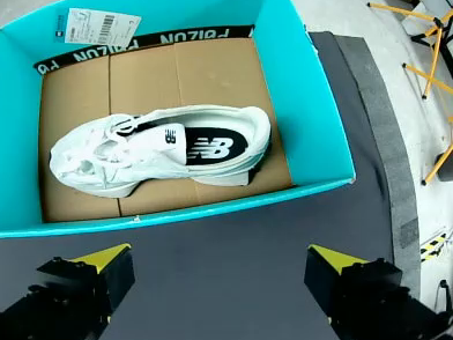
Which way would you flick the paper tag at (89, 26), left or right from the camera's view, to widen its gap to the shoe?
left
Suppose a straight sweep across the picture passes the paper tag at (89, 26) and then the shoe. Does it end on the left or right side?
right
